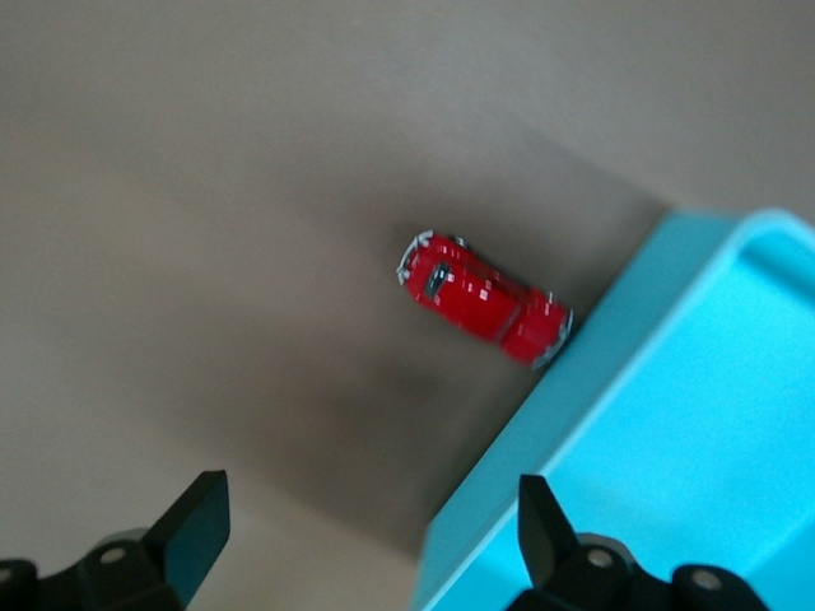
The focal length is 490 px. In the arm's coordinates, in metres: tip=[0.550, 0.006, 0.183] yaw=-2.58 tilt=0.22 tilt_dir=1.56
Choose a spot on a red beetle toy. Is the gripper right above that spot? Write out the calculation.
Red beetle toy: at (518, 317)
Where the gripper would land: (424, 314)
Offset right in the image ~ 0.060 m
Offset up in the image ~ 0.011 m
Image right, in the arm's axes = (cos(yaw), sin(yaw)) = (cos(-2.58), sin(-2.58)) = (-0.846, -0.533)
Image up, in the arm's axes = (-sin(yaw), cos(yaw)) = (0.533, -0.846)
Move = offset right * image right + offset up * image up = 0.060 * (-0.846, -0.533) + 0.011 * (0.533, -0.846) = (-0.045, -0.041) m
Goal = tip + move = (0.550, 0.006) + (-0.045, -0.041) = (0.505, -0.035) m
Length of the move = sqrt((-0.045)**2 + (-0.041)**2) = 0.061 m
Lined up (within 0.02 m)? 0.061 >= 0.02, so no
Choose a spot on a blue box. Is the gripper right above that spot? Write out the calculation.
Blue box: at (666, 429)
Where the gripper would land: (424, 314)
Offset right in the image ~ 0.172 m
Offset up in the image ~ -0.082 m
Image right, in the arm's axes = (cos(yaw), sin(yaw)) = (cos(-2.58), sin(-2.58)) = (-0.846, -0.533)
Image up, in the arm's axes = (-sin(yaw), cos(yaw)) = (0.533, -0.846)
Move = offset right * image right + offset up * image up = 0.172 * (-0.846, -0.533) + (-0.082) * (0.533, -0.846) = (-0.189, -0.022) m
Goal = tip + move = (0.550, 0.006) + (-0.189, -0.022) = (0.361, -0.016) m
Length of the move = sqrt((-0.189)**2 + (-0.022)**2) = 0.190 m
Lined up (within 0.02 m)? 0.190 >= 0.02, so no
